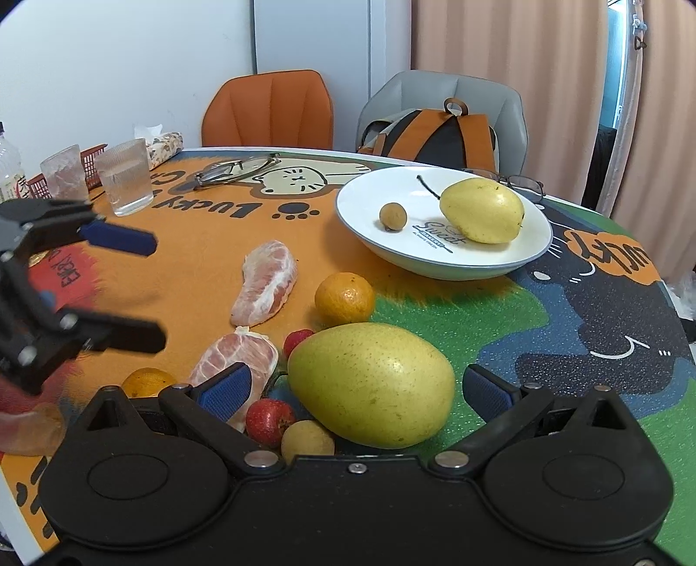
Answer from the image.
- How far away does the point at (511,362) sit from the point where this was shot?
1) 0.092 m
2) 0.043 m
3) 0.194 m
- 3
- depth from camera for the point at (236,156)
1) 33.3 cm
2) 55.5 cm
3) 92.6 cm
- 2
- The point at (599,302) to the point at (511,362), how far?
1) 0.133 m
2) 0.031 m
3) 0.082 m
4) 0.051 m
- 1
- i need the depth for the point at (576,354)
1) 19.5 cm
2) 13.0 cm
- 1
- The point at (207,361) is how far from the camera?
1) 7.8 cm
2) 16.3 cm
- 2
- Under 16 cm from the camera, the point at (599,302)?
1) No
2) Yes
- 1
